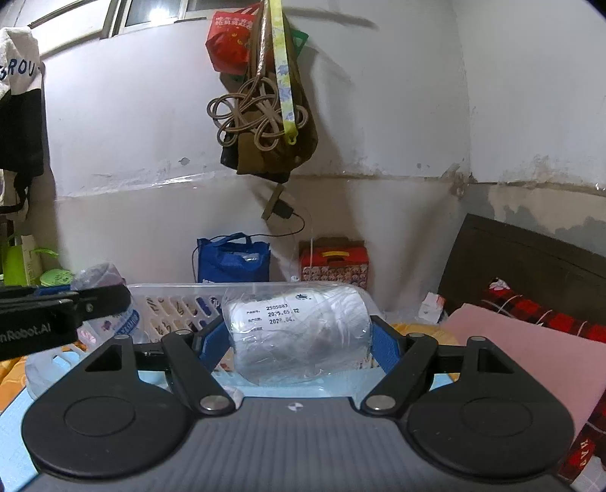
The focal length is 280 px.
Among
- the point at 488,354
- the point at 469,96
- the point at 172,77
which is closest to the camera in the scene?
the point at 488,354

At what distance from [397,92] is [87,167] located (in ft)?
4.18

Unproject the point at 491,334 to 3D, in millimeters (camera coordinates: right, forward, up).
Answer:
(534, 626, -228)

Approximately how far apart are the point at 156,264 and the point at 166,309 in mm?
804

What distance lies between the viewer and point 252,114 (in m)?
0.71

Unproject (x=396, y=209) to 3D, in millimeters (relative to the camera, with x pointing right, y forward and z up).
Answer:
(392, 1083, 172)

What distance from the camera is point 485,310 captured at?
0.71 m

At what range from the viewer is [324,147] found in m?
0.98

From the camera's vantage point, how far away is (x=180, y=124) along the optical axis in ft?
2.88

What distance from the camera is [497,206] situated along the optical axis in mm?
938

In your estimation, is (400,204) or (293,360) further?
(400,204)

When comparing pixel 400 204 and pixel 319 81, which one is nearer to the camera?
pixel 319 81

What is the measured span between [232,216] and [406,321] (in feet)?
2.68

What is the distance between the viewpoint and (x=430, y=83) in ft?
3.14

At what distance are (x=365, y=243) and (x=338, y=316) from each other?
1.01 metres

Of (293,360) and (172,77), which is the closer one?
(293,360)

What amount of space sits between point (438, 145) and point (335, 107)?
47.7cm

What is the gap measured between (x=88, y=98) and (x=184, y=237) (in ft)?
2.43

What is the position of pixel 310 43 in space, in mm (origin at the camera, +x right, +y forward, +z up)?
(41, 861, 801)

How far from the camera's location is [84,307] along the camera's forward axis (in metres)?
0.10

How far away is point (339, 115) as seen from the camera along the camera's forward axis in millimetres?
959

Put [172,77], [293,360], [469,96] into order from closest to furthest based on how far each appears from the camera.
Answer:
[293,360], [172,77], [469,96]

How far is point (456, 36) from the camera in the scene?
2.935 ft
